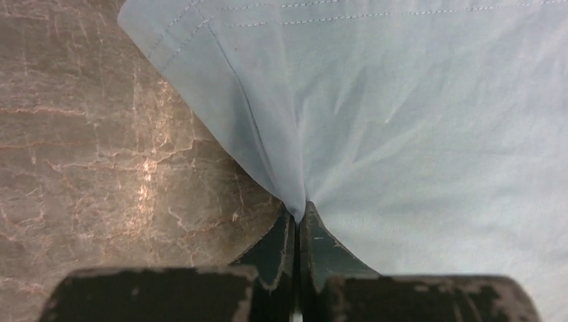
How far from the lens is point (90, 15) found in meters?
0.127

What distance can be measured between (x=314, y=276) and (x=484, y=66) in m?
0.143

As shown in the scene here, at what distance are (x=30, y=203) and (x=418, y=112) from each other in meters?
0.172

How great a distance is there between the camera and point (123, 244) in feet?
0.478

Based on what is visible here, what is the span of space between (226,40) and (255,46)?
0.012m

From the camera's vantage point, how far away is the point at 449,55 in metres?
0.151

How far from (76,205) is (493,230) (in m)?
0.208

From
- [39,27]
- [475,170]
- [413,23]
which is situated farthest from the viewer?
[475,170]

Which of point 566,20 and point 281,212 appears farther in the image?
point 566,20

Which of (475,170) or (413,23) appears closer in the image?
(413,23)

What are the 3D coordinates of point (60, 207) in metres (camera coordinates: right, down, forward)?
(-0.092, 0.019, 0.139)

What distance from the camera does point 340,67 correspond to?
14.5 cm

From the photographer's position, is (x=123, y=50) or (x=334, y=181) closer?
(x=123, y=50)

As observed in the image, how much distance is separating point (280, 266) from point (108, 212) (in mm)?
98

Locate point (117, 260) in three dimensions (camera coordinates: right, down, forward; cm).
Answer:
(-7.3, 4.4, 14.7)

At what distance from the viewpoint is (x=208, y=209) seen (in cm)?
14.9

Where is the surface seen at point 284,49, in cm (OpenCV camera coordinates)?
(0.1, -4.7, 14.0)

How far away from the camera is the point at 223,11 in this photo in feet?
0.440

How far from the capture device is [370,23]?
143 millimetres

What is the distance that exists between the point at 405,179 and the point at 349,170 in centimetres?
3.0

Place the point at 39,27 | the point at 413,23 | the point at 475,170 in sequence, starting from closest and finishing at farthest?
the point at 39,27 → the point at 413,23 → the point at 475,170

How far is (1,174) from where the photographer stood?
0.133 metres

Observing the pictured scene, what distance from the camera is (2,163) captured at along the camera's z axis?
0.132 m
